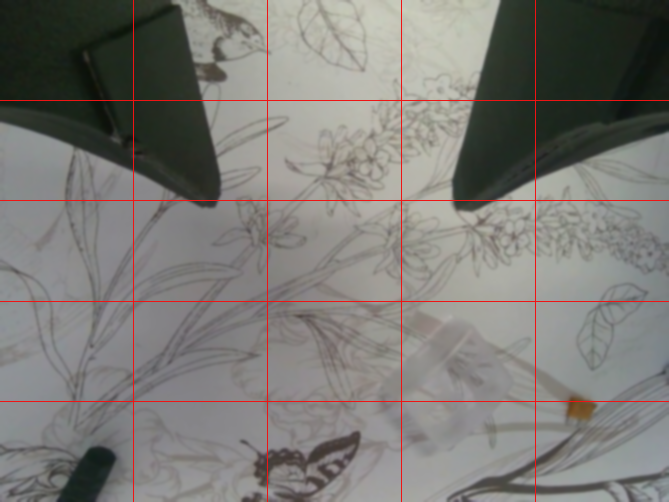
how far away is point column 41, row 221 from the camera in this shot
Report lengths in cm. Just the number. 18.7
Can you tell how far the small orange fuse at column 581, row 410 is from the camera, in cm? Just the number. 27.0
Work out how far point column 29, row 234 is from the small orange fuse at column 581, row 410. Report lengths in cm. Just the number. 33.5
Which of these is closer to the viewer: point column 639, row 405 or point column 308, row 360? point column 308, row 360
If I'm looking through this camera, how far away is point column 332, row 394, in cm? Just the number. 22.8
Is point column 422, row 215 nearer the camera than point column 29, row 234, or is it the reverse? point column 29, row 234
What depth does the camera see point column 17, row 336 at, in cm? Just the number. 18.8
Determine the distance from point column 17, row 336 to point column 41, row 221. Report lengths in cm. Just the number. 5.5
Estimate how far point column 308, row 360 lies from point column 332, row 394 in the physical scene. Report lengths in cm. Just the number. 2.5
